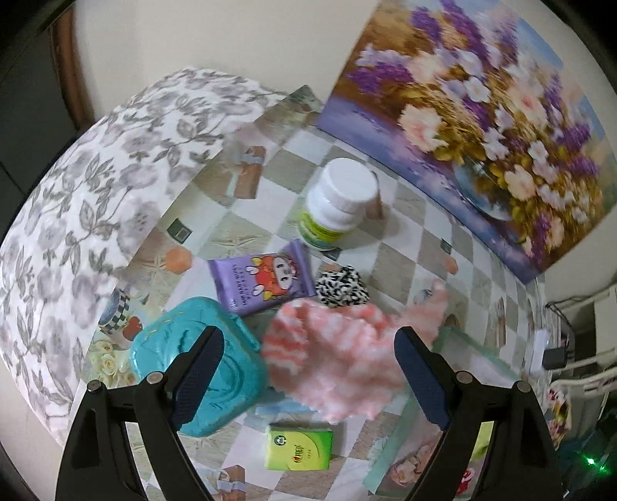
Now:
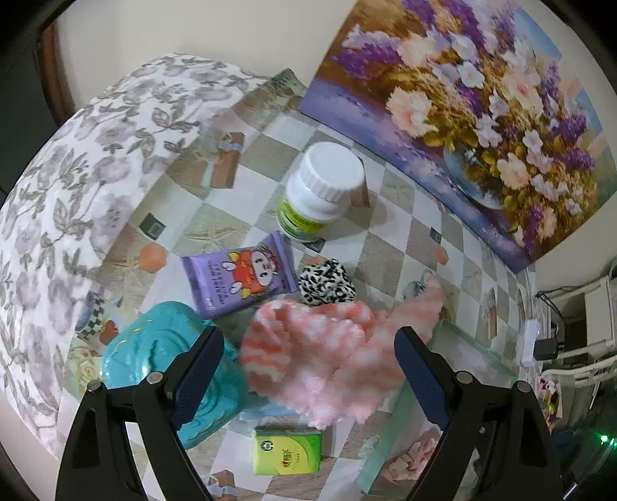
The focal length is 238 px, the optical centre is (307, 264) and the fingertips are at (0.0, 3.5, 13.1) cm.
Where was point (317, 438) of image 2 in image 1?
[329, 435]
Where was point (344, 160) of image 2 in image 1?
[360, 174]
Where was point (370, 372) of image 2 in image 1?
[381, 369]
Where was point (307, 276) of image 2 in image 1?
[324, 281]
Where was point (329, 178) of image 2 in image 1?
[346, 191]
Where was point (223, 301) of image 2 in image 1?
[245, 302]
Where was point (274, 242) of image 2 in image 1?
[294, 250]
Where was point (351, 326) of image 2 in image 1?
[364, 326]
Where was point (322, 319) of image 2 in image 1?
[339, 317]
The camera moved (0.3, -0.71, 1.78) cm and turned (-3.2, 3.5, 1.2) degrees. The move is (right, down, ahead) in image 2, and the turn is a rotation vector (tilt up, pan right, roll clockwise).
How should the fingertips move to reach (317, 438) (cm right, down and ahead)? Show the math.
In image 1: (329, 435)
Lens distortion: too large to triangulate
Depth by eye ≈ 17.5 cm
Right of the camera ≈ 1.0 cm
Down from the camera ≈ 16.0 cm
Offset = (right, down, depth) − fingertips = (1.0, 16.0, 17.5) − (0.0, 3.5, 13.1) = (1.0, 12.5, 4.4) cm
Between the fingers? no
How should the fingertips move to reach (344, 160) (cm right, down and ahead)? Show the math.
In image 1: (360, 174)
Lens distortion: small
Corrected for the turn = (360, 174) rotated by (3.2, -3.5, -1.2) degrees = (344, 159)
Disparity in y = 159 − 160 = -1 px, too small to triangulate
Depth by eye ≈ 17.2 cm
Right of the camera ≈ 2.9 cm
Down from the camera ≈ -8.2 cm
Offset = (right, down, depth) − fingertips = (2.9, -8.2, 17.2) − (0.0, 3.5, 13.1) = (2.9, -11.7, 4.1) cm
Between the fingers? no
